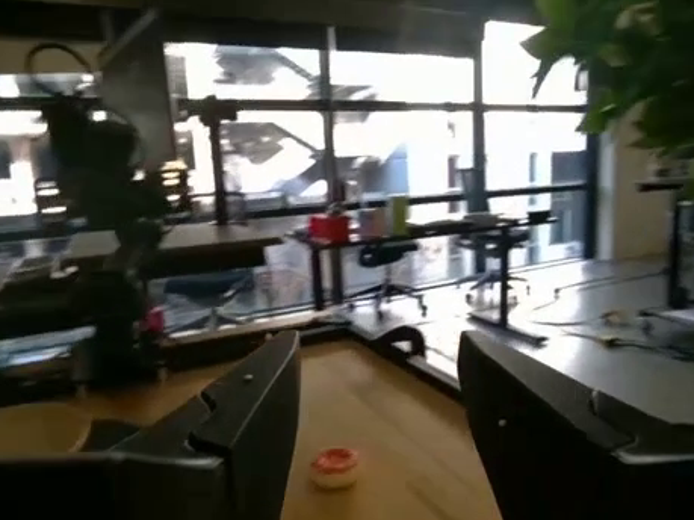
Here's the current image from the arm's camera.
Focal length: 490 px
In this image, the depth of point column 120, row 49 is roughly 1.22 m.
Looking through the camera, point column 576, row 241 is about 5.18 m away.
Straight-line distance, point column 20, row 121 to point column 576, row 241: 4.98 m.
The nearer to the camera, of point column 599, row 369 and point column 359, row 29, is point column 599, row 369.
